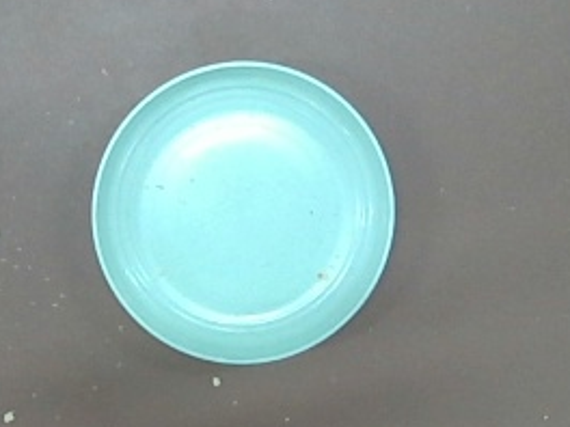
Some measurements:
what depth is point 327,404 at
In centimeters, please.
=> 58.8 cm from the camera.
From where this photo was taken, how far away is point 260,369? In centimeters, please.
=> Depth: 58.2 cm.
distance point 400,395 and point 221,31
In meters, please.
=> Straight line: 0.278 m.
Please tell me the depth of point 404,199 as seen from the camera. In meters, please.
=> It's about 0.582 m away.
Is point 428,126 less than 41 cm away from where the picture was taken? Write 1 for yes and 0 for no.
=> 0
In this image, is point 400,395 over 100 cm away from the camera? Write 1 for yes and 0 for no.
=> 0
